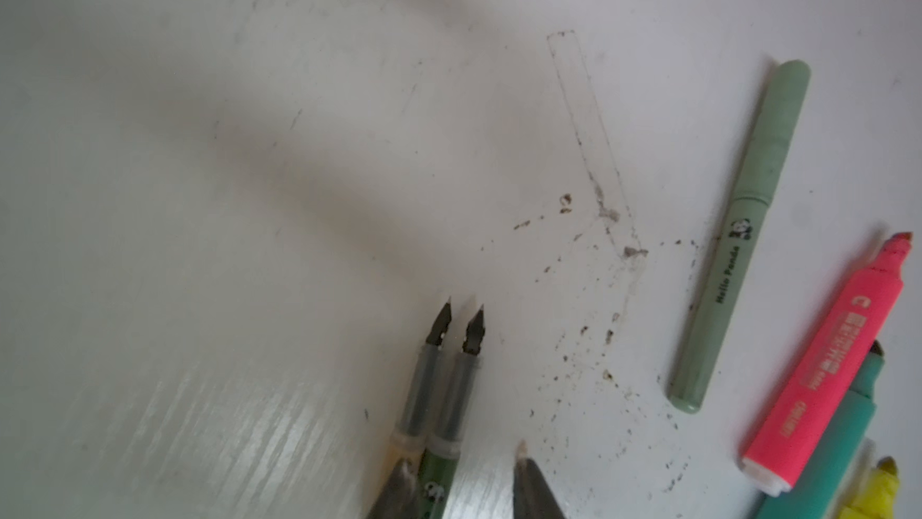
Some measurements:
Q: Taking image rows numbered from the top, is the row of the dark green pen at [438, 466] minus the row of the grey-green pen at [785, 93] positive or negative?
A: Positive
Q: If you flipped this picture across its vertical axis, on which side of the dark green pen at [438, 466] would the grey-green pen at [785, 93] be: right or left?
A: Left
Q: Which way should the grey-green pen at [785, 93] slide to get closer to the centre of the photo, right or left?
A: Left
